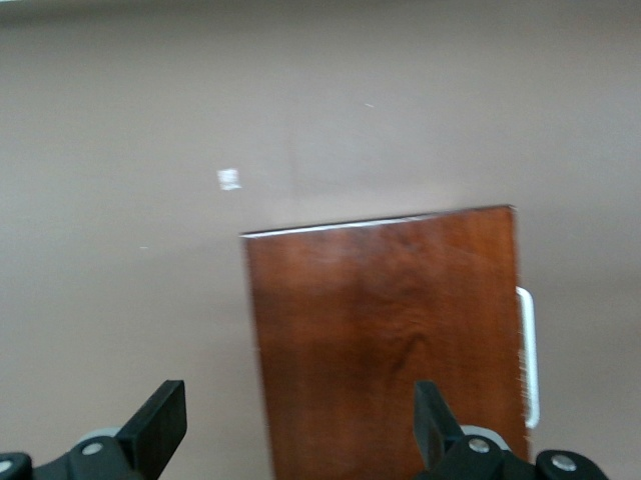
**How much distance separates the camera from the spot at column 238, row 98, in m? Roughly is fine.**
Around 0.56 meters

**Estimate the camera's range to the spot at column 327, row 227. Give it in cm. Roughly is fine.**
Around 37 centimeters

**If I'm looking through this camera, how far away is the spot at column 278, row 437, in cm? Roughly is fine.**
Around 38 centimeters

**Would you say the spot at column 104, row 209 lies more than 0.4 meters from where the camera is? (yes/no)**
Yes

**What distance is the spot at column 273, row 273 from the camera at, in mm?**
Around 369 millimeters

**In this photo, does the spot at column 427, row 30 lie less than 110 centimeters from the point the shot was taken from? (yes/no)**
Yes

